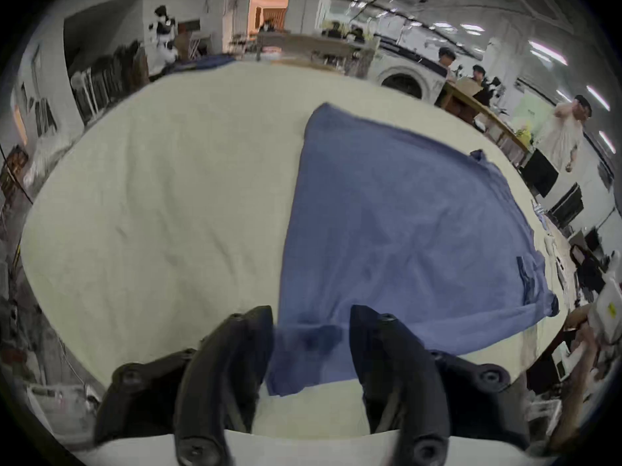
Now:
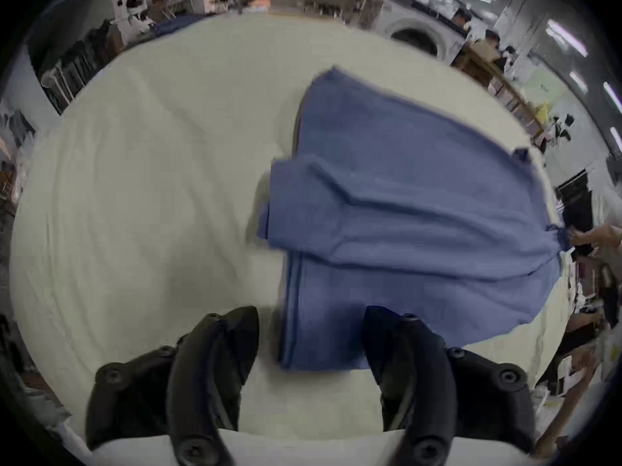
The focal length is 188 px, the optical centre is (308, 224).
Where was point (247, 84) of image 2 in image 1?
[285, 110]
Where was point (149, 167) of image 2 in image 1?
[232, 136]
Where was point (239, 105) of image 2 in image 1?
[283, 119]
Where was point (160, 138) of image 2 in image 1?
[236, 126]
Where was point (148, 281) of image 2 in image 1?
[230, 178]
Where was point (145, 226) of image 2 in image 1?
[232, 158]
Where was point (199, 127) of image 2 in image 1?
[262, 125]
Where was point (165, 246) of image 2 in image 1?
[246, 165]
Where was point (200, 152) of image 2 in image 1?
[265, 135]
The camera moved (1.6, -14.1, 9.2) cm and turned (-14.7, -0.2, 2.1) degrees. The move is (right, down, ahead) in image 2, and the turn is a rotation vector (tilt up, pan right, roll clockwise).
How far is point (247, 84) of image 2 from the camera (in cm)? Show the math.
Match in image 1: (285, 110)
Lens distortion: too large to triangulate
Depth ≈ 17.1 cm
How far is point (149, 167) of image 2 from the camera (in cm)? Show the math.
Match in image 1: (232, 136)
Lens distortion: too large to triangulate
Depth ≈ 12.1 cm
